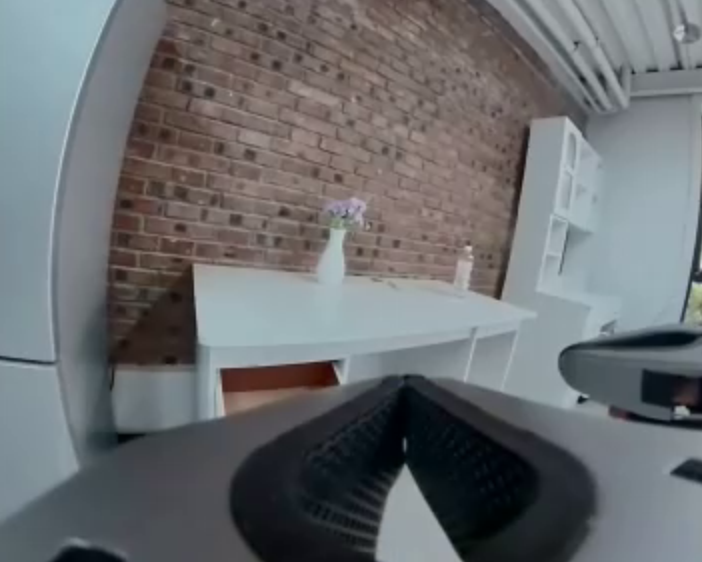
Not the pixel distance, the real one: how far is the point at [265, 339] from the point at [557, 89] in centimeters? 280.0 cm
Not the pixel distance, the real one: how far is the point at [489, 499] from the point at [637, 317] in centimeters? 308.9 cm
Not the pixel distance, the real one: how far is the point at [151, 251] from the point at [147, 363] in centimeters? 40.2 cm
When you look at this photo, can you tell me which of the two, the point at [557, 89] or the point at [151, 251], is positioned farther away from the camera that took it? the point at [557, 89]
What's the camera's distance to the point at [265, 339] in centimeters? 58.3 cm
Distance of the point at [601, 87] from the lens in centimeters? 167.7 cm
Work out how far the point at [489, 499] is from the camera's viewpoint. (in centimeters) 7.0 cm
